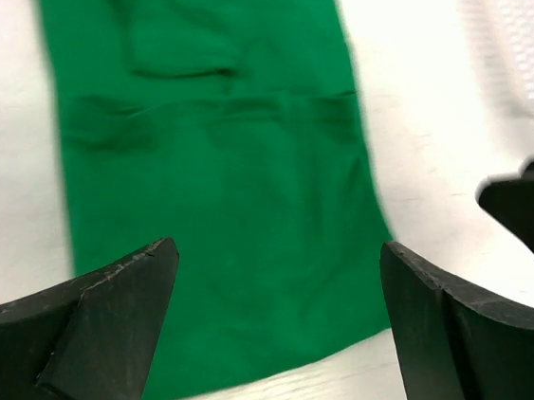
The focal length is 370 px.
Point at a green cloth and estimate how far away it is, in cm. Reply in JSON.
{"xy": [209, 118], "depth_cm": 26.4}
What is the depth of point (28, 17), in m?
0.240
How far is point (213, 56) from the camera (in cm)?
26.9
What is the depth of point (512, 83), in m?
0.395
